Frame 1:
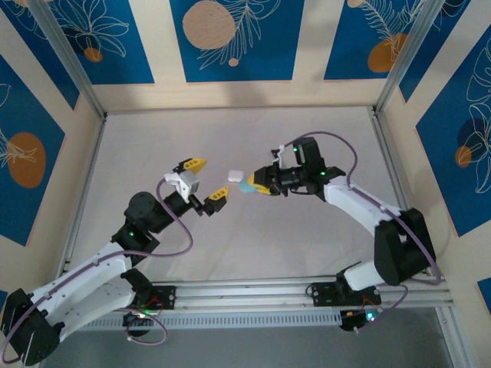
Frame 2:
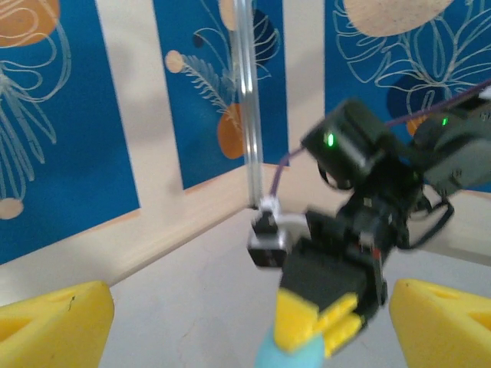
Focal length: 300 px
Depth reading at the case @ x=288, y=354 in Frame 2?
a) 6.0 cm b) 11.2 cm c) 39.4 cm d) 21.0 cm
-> d) 21.0 cm
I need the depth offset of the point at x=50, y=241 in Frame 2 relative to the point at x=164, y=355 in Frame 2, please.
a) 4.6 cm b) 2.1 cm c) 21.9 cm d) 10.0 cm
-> d) 10.0 cm
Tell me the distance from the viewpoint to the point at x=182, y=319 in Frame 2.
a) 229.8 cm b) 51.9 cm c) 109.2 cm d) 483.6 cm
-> b) 51.9 cm
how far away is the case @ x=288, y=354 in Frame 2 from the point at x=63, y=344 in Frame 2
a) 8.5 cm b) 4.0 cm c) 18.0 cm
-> c) 18.0 cm
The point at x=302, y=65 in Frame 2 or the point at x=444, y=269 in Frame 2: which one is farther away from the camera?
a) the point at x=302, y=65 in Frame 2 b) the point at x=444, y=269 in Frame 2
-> a) the point at x=302, y=65 in Frame 2
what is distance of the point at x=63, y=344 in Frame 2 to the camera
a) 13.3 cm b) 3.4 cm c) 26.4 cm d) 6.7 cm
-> d) 6.7 cm
